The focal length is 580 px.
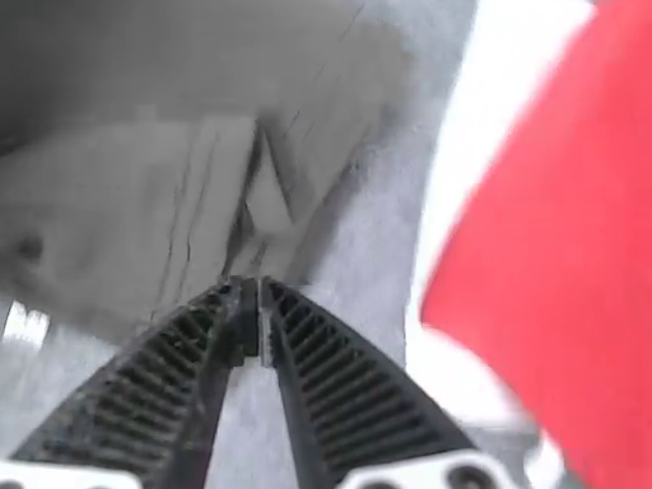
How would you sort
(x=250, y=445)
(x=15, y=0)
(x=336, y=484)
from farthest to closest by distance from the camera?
(x=250, y=445)
(x=15, y=0)
(x=336, y=484)

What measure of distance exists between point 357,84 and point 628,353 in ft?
0.427

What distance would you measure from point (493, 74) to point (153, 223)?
12.9 centimetres

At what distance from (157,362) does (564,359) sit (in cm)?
15.1

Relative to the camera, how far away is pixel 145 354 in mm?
102

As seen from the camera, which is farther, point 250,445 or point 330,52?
point 250,445

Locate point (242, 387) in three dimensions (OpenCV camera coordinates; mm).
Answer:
(-33, 56, 227)

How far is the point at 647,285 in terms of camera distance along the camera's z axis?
201mm

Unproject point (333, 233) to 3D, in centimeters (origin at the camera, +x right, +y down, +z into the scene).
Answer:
(0.3, -0.4, 21.4)

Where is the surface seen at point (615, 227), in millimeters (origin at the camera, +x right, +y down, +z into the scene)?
(94, -6, 196)

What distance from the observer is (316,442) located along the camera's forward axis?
0.089 metres

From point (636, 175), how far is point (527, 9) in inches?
2.55

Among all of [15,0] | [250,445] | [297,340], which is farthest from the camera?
[250,445]

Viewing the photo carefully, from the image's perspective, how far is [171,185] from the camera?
8.03 inches

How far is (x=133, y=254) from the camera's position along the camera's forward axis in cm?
20.9

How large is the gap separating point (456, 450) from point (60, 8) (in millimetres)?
182

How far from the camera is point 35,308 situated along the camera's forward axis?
0.691ft

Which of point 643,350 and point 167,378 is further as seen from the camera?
point 643,350

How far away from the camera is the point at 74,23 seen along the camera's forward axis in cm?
18.7

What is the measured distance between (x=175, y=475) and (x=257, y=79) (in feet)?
0.477

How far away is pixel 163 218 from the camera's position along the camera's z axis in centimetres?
20.7

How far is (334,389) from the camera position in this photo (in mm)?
100
